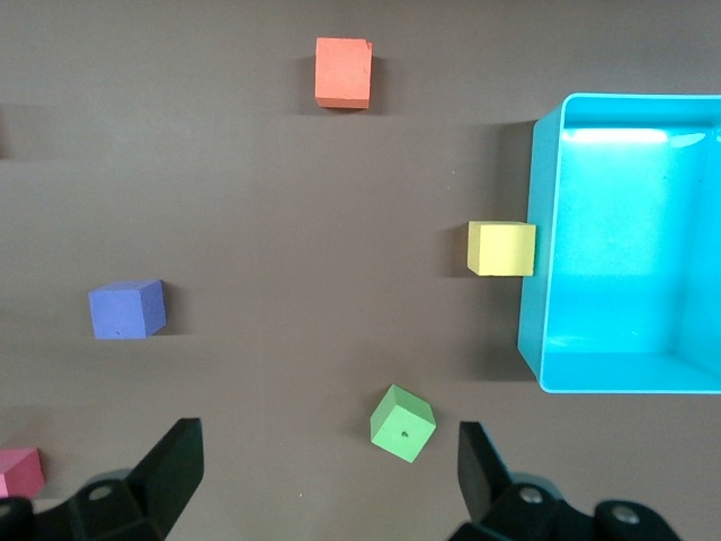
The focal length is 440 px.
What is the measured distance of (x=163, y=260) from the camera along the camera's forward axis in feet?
1.853

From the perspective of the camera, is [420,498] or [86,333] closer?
[86,333]

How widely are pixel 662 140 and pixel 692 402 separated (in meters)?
0.363

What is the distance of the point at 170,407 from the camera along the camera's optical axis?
0.604 metres

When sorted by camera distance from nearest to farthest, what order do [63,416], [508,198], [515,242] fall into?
[515,242] → [508,198] → [63,416]

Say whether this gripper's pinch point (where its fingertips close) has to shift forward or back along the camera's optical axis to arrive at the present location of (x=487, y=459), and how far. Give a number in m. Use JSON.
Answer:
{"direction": "back", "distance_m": 0.042}

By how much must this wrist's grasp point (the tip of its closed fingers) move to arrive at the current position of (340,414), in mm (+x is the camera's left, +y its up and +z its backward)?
(21, -138, -442)

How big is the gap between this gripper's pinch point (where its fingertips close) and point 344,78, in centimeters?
40.5

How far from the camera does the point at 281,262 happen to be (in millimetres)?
565

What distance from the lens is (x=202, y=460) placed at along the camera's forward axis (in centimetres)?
15.0

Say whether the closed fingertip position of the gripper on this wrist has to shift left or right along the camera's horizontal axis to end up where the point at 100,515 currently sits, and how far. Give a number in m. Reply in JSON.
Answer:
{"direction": "left", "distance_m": 0.048}

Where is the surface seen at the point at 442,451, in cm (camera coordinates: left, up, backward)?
(-11.2, -25.4, -61.6)

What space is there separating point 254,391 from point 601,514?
55.4cm

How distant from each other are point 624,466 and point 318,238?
54.3 cm

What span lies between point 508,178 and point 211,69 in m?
0.387

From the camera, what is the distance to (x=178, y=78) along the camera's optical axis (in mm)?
523

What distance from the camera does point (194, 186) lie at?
547 millimetres

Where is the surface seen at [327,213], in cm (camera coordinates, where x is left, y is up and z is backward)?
(4.6, 7.4, -55.3)

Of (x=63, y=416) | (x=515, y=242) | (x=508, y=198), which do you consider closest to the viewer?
(x=515, y=242)

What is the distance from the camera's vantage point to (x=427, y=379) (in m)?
0.595

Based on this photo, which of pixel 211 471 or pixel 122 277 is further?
pixel 211 471

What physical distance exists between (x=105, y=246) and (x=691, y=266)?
2.492 ft

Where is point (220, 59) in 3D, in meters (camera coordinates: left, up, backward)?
(0.171, 0.255, -0.518)

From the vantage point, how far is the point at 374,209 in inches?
21.74

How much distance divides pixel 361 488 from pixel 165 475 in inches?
22.43

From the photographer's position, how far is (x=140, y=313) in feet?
1.699

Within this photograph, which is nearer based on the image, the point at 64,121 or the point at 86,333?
the point at 64,121
